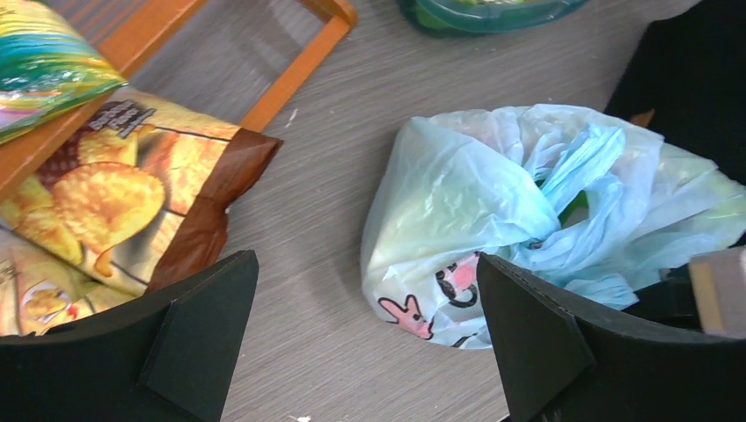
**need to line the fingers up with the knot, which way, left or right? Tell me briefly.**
Looks like right.

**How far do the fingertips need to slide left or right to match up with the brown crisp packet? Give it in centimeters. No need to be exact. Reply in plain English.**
17 centimeters left to line up with the brown crisp packet.

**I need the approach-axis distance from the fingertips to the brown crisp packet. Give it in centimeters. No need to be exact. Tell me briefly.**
Looks like 10 centimeters.

